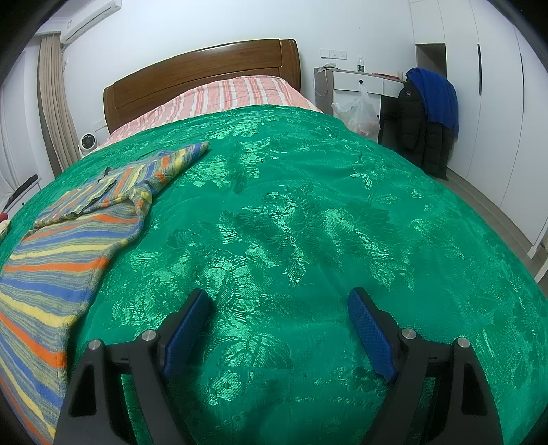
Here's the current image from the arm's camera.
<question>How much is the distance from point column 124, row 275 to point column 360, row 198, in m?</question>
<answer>Looks like 0.198 m.</answer>
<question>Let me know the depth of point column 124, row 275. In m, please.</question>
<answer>0.120 m, roughly.</answer>
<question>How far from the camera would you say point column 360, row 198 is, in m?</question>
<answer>Its depth is about 0.170 m.</answer>
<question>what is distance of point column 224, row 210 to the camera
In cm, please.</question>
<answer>About 17.5 cm from the camera.</answer>
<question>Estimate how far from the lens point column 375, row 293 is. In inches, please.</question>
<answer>Its depth is about 3.8 in.</answer>
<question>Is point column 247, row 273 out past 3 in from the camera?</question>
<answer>Yes.</answer>
